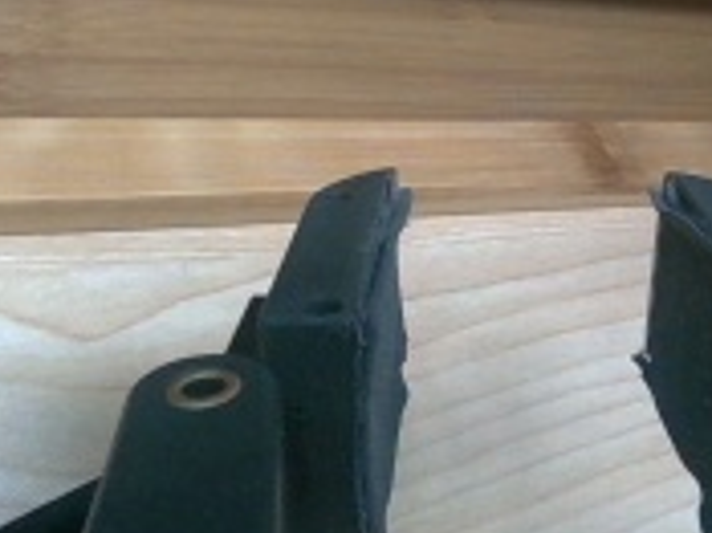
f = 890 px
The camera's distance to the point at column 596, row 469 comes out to 16.5 centimetres.
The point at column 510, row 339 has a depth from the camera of 17.9 centimetres.
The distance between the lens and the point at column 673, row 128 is 22.0 centimetres.
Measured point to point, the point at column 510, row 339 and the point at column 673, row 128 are 8.2 centimetres apart.
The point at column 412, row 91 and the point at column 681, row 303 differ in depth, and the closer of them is the point at column 681, row 303.
